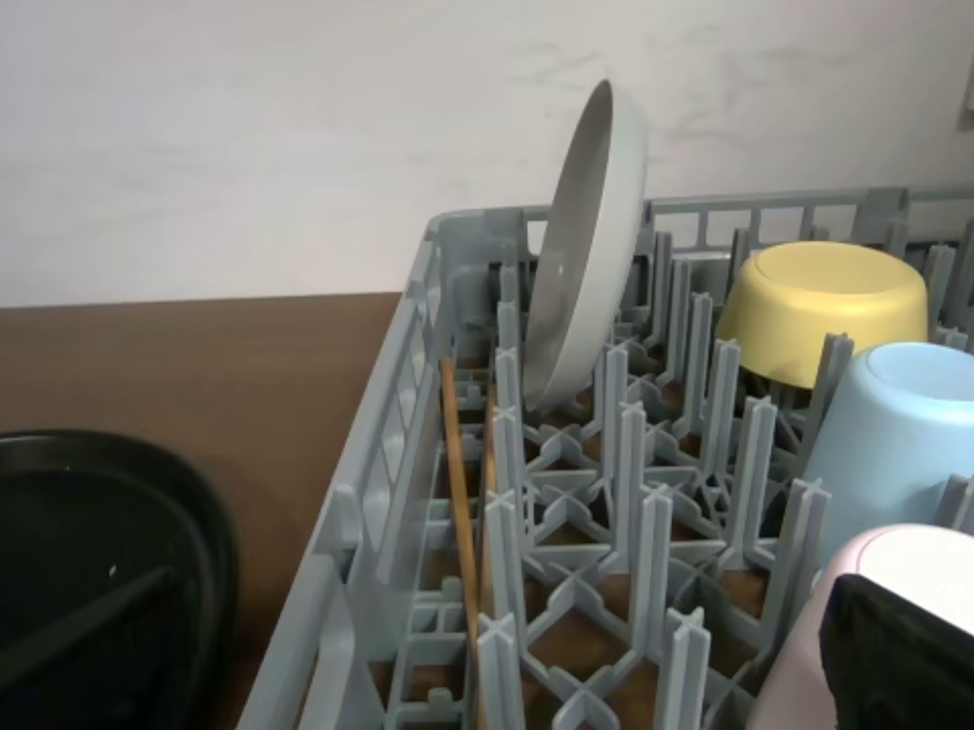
the shallow black tray @ x=49, y=540 less than 80 cm from the end effector fingertips
Answer yes or no.
Answer:
Yes.
fingertips to the yellow bowl @ x=816, y=286 under 20 cm? Answer yes or no.
Answer:
No.
